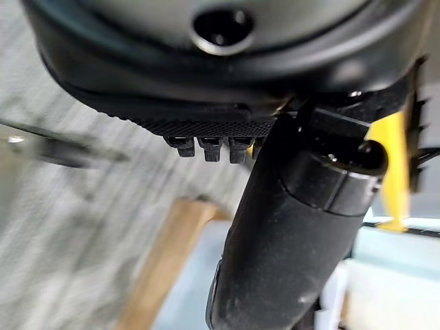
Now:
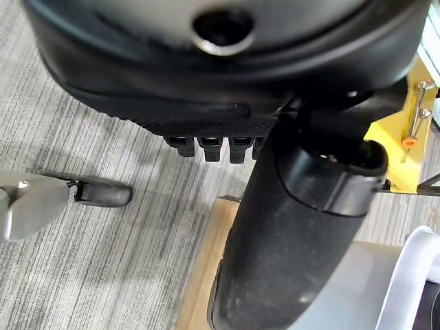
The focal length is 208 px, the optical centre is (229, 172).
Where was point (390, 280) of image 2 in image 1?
hidden
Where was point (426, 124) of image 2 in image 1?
hidden
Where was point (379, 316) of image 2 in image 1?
hidden
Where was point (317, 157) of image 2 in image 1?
on the gripper
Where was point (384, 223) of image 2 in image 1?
hidden
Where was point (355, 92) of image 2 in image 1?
on the gripper
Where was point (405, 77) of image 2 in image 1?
on the gripper
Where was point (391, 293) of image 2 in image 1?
hidden
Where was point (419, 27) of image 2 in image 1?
on the gripper
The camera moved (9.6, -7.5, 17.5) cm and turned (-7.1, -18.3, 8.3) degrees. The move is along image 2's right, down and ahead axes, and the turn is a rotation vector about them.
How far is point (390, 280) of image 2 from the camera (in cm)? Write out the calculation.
Match in image 1: hidden, so can't triangulate
Depth ≈ 22.7 cm
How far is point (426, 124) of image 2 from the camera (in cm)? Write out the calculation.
Match in image 1: hidden, so can't triangulate
Depth ≈ 74.8 cm
